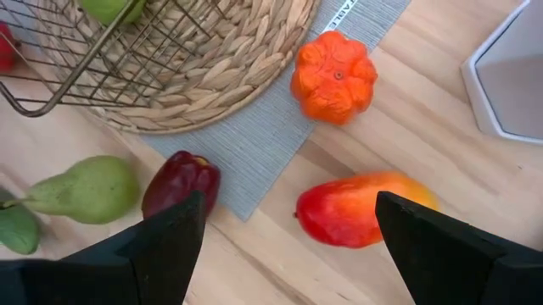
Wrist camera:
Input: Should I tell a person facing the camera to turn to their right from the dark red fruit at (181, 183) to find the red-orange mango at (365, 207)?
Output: no
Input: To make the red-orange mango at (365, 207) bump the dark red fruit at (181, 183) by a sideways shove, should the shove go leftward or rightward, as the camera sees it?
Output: leftward
